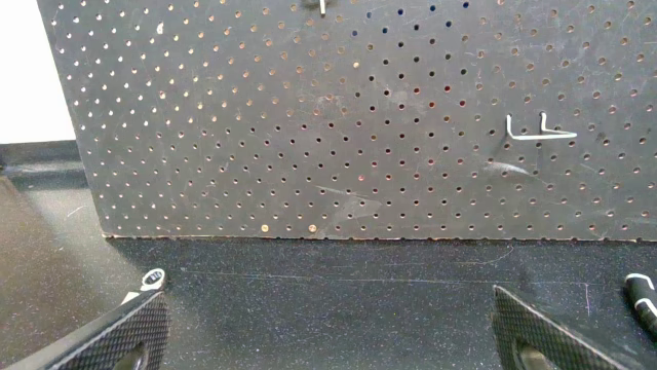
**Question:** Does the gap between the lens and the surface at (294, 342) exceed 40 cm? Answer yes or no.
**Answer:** no

